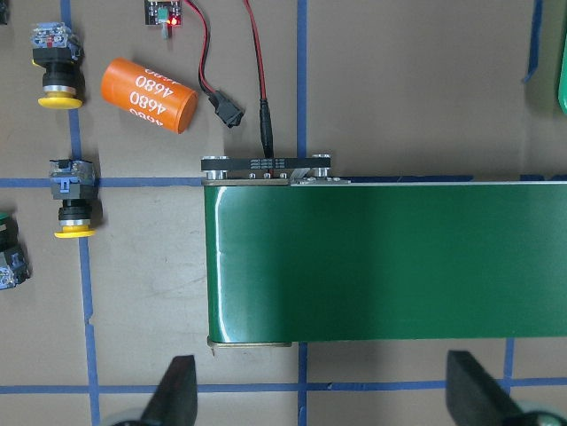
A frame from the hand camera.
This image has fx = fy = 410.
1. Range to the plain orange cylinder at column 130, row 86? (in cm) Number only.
38.4
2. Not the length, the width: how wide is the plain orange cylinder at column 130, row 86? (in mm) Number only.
45
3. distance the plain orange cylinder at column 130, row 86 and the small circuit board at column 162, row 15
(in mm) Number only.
85
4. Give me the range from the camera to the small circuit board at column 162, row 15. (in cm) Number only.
40.8
